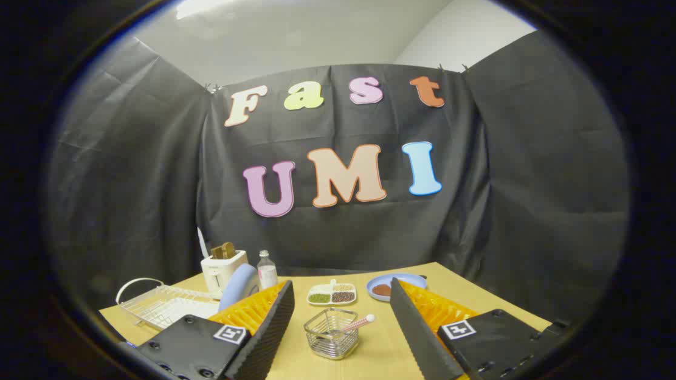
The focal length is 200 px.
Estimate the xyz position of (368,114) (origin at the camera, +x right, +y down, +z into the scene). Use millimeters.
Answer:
(170, -510, 1075)

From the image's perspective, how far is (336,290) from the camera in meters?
0.600

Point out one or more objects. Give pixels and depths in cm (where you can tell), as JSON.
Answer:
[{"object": "divided dish", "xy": [331, 295], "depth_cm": 56.2}, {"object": "bottle", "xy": [265, 270], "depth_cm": 56.2}, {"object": "blue dish", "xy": [380, 289], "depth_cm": 56.4}, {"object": "pale blue plate", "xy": [239, 284]}, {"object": "pink-handled spoon", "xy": [359, 324], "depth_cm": 22.2}]

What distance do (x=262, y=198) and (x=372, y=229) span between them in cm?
62.0

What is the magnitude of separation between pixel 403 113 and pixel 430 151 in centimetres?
30.6

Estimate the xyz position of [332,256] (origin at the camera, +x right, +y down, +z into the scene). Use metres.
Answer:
(-0.032, 0.393, 0.981)

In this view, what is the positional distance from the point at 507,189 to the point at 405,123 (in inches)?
27.44

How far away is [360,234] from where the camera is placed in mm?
980

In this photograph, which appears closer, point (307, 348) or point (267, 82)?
point (307, 348)

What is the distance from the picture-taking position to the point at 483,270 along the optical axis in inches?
31.17

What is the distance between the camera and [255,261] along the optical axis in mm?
984

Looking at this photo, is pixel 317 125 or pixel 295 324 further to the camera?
pixel 317 125

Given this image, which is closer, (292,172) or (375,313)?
(375,313)

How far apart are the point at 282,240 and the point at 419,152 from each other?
91.0 centimetres

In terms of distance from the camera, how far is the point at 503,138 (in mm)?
757

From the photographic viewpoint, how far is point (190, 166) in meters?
0.980

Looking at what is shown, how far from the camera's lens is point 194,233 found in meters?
0.903

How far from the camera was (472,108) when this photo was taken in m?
0.907
